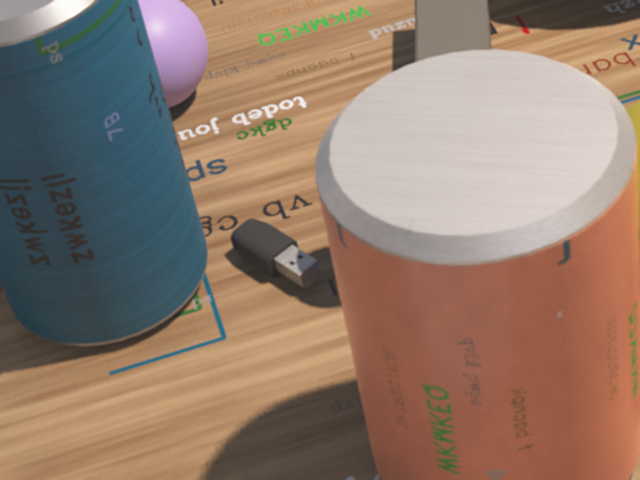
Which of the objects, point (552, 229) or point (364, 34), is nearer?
point (552, 229)

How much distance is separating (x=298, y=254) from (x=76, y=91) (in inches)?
3.97

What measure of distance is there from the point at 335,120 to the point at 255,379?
11.7 centimetres

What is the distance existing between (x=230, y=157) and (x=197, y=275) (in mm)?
67

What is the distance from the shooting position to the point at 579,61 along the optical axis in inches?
21.48

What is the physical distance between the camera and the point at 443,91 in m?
0.37

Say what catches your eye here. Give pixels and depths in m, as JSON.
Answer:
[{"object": "plug", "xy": [274, 252], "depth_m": 0.482}]

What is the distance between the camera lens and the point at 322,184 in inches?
13.90

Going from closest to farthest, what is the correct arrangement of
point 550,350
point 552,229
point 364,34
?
point 552,229
point 550,350
point 364,34

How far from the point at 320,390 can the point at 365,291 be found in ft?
0.34

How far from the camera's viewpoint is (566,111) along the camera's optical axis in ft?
1.16

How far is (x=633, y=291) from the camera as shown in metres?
0.37

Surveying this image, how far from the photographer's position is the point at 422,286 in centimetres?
33.8

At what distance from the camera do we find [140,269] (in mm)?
460

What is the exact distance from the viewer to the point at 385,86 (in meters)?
0.37

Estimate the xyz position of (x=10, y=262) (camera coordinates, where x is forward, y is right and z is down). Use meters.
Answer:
(0.457, -0.092, 0.007)

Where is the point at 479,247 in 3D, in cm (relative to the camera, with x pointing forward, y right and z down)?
(32.9, 3.4, 0.2)

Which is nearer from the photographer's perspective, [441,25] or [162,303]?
[162,303]
